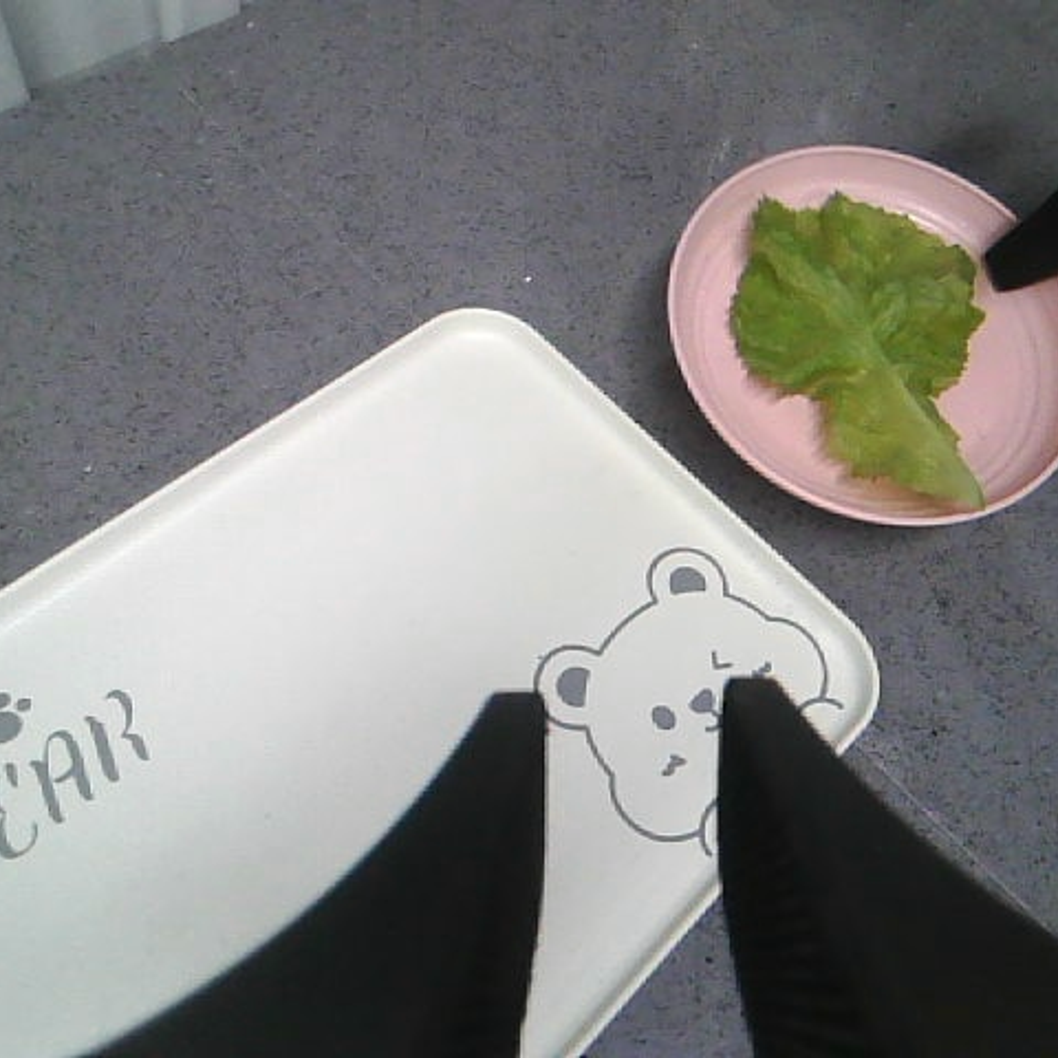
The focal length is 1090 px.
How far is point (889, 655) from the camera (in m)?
0.47
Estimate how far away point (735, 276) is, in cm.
53.2
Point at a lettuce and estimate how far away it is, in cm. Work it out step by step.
Pixel: (856, 318)
Opposite edges: (739, 352), (966, 349)
Size in the image = √((966 - 739)² + (352 - 349)²) = 227 px
Physical size ≈ 11.1 cm
Depth = focal length × physical size / size in the image = 1090 × 11.1 / 227 = 53.3 cm
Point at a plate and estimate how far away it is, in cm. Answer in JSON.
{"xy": [1017, 406], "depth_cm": 53.4}
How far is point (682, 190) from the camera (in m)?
0.59
